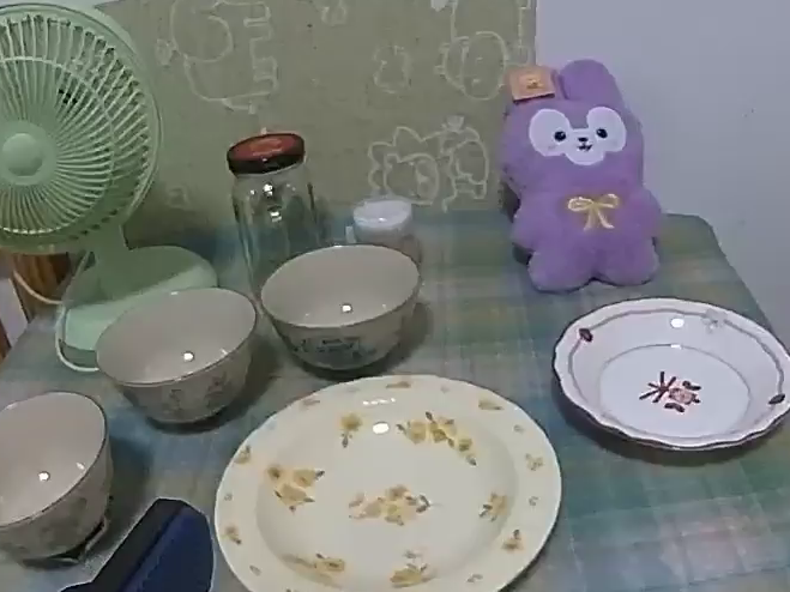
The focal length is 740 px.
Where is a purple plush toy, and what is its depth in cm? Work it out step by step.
Pixel: (570, 148)
Endpoints: (552, 85), (600, 277)
Span in the image = √((600 - 552)² + (277 - 85)²) = 198 px
Physical span ≈ 18.8 cm
Depth = focal length · physical span / span in the image = 740 · 18.8 / 198 = 70.3 cm
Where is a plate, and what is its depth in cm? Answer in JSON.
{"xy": [384, 505], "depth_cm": 44.4}
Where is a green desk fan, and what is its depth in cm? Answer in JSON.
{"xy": [37, 126], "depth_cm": 45.6}
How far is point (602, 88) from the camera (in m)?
0.689
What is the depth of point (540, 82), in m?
0.683
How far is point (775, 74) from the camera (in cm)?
72.9
